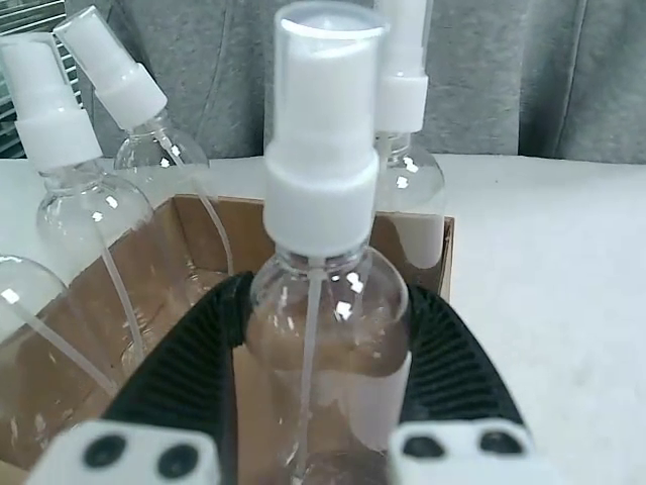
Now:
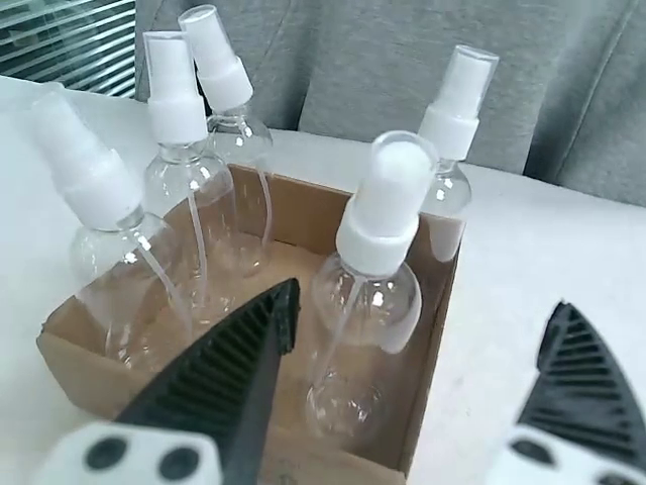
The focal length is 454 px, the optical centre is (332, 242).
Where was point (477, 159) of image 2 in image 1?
[463, 148]
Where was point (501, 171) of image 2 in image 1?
[490, 155]
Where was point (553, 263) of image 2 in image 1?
[572, 245]
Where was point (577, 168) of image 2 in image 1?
[578, 135]
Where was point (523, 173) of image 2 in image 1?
[517, 153]
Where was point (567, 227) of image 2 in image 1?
[580, 203]
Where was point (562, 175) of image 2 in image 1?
[562, 147]
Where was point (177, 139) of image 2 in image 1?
[56, 163]
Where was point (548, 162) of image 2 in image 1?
[544, 137]
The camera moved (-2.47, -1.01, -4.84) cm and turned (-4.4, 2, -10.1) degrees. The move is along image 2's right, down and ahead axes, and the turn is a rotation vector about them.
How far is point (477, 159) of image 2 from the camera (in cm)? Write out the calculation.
Same point in image 1: (463, 148)
Lens distortion: small
Corrected for the turn = (463, 148) rotated by (4.4, -2, 10.1) degrees = (466, 136)
Parallax in y = 136 - 159 = -23 px
Pixels from centre = 136 - 242 = -106 px
Depth = (focal length * move down - pixels from centre * move ahead) / parallax = (454 * (-1.01) - (-106) * (-4.84)) / (-23) = (-458.54 - 513.04) / (-23) = -971.58 / (-23) = 42.2 cm
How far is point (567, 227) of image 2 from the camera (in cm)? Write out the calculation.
Same point in image 1: (580, 203)
Lens distortion: small
Corrected for the turn = (580, 203) rotated by (4.4, -2, 10.1) degrees = (567, 211)
Parallax in y = 211 - 227 = -16 px
Pixels from centre = 211 - 242 = -31 px
Depth = (focal length * move down - pixels from centre * move ahead) / parallax = (454 * (-1.01) - (-31) * (-4.84)) / (-16) = (-458.54 - 150.04) / (-16) = -608.58 / (-16) = 38.0 cm
